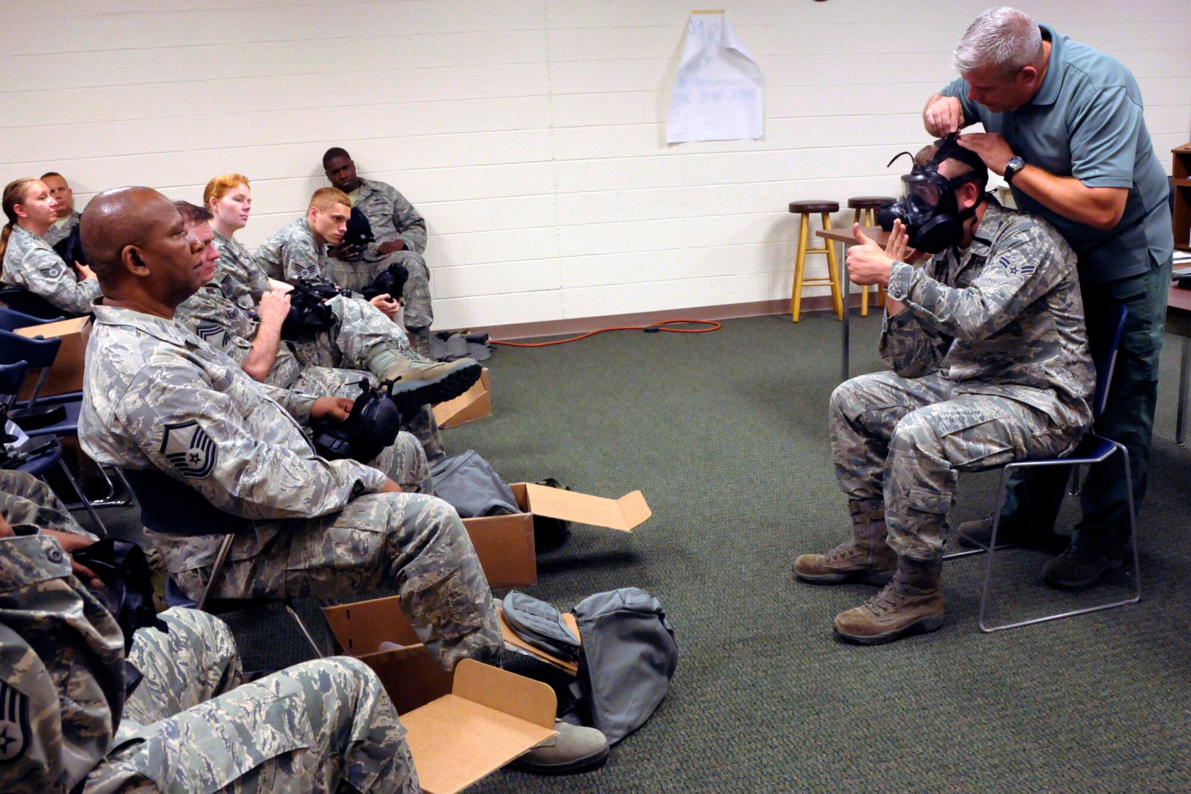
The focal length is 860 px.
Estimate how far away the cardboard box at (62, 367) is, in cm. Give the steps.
Edge pixels: (52, 321), (52, 395)
True size ~ 29.0 cm
Apparent size = 395 - 321 = 74 px
Depth = focal length * true size / apparent size = 860 * 29.0 / 74 = 337.0 cm
